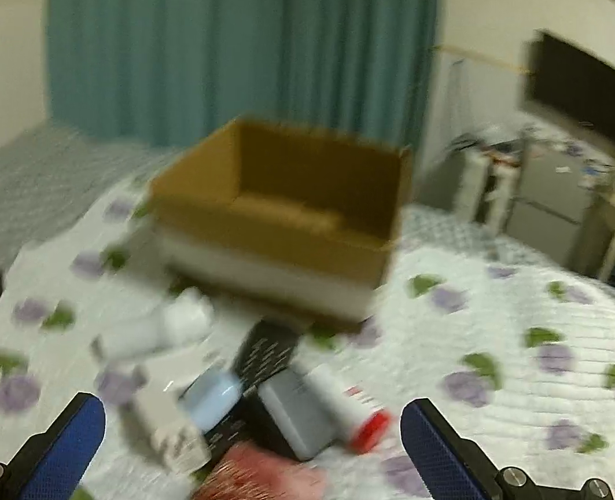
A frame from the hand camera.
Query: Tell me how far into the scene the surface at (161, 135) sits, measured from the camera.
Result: ~1.357 metres
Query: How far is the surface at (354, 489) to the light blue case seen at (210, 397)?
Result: ~0.122 metres
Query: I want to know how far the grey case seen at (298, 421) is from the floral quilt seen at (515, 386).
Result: ~0.214 metres
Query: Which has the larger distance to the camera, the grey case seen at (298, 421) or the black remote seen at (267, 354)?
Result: The black remote
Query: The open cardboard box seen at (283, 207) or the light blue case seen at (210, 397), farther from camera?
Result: The open cardboard box
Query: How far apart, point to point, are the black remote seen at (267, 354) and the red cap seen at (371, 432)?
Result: ~0.115 metres
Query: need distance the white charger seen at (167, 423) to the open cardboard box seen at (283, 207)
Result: ~0.327 metres
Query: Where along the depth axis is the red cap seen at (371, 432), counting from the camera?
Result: ~0.230 metres
